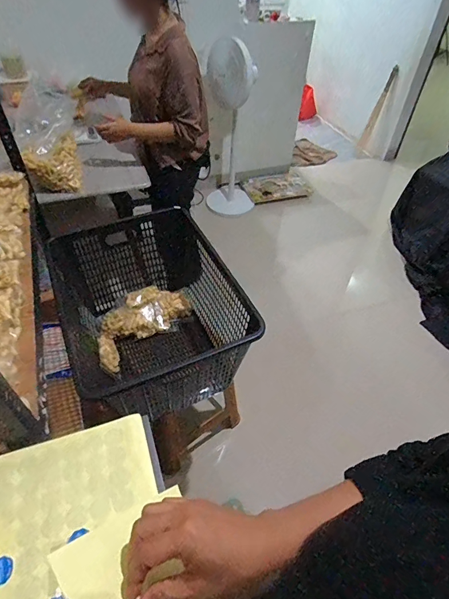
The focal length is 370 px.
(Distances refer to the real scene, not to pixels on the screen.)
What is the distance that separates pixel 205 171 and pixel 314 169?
1.311 metres

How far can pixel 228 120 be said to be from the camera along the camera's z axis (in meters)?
1.978

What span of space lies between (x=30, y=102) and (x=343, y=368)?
177.7 cm

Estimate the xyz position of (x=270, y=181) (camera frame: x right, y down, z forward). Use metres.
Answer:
(0.302, -0.770, 2.407)

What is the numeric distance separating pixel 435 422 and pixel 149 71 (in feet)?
6.365

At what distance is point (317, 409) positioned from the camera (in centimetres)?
208.2

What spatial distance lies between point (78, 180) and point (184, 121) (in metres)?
0.394

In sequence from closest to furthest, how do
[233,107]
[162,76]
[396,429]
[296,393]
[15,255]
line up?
[15,255] → [162,76] → [396,429] → [233,107] → [296,393]

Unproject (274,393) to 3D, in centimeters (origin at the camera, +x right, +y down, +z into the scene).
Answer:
(27.5, 52.2, 203.8)

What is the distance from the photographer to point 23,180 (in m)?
1.000

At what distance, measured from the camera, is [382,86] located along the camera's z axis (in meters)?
2.126

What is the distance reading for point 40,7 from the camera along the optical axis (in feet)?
4.726

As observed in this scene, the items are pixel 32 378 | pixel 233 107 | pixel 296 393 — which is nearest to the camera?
pixel 32 378

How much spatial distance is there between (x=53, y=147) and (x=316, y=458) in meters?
1.902

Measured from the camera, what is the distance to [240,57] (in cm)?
162.9

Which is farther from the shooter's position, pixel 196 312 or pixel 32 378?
pixel 196 312

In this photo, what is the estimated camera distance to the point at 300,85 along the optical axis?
214.8 centimetres

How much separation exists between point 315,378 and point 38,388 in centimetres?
166.5

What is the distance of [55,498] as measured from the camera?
490 millimetres

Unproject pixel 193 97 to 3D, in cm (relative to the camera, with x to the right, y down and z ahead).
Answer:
(-9.9, -64.1, 116.4)

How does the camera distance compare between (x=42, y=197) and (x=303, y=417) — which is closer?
(x=42, y=197)

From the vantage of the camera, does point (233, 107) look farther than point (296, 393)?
No

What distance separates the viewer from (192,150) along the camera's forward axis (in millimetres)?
1294
